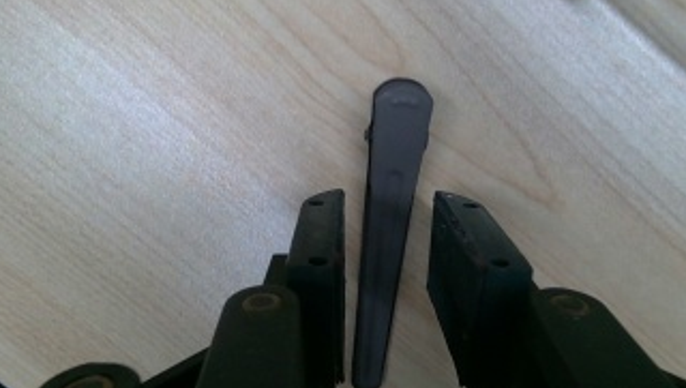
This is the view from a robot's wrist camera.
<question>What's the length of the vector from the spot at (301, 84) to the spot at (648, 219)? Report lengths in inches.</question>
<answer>3.5 in</answer>
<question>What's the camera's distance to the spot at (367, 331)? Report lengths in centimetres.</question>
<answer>10.7 cm</answer>
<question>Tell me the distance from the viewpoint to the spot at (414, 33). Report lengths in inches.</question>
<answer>4.3 in</answer>
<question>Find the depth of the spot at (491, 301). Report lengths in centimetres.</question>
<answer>7.1 cm</answer>
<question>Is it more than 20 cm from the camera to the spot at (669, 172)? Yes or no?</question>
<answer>no</answer>
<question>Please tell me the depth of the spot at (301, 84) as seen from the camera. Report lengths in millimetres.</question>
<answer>111 mm</answer>
